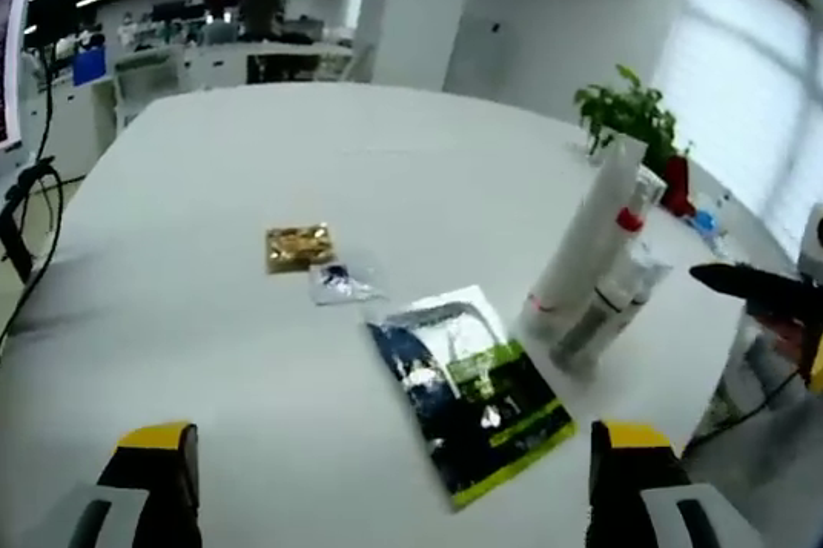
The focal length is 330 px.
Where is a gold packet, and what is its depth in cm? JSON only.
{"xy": [297, 249], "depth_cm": 30.4}
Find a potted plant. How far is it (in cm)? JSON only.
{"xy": [630, 111], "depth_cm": 66.6}
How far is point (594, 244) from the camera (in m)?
0.208
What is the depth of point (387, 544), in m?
0.140
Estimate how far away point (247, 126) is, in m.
0.533
